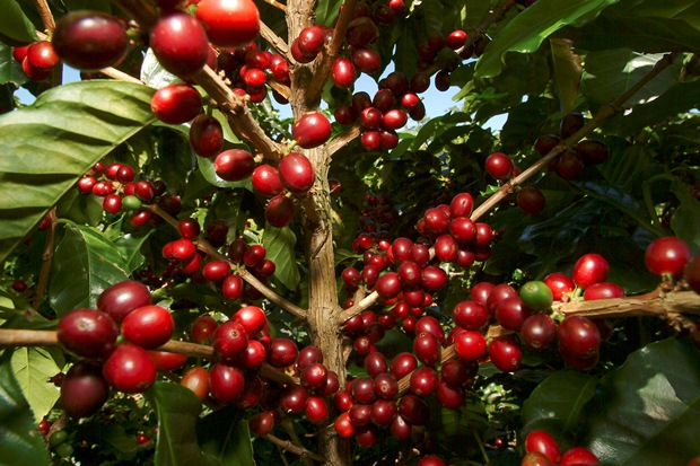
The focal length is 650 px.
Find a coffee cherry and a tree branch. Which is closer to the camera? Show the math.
Coffee cherry: pixel (90, 40), depth ~ 14.7 cm
Tree branch: pixel (572, 138), depth ~ 24.0 cm
Depths: 14.7 < 24.0
Closer: coffee cherry
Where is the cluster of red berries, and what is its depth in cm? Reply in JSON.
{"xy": [106, 349], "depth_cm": 16.1}
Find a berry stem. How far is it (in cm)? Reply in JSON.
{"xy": [242, 272], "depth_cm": 27.0}
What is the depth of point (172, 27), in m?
0.149
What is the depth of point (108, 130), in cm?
19.0
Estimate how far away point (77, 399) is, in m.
0.158
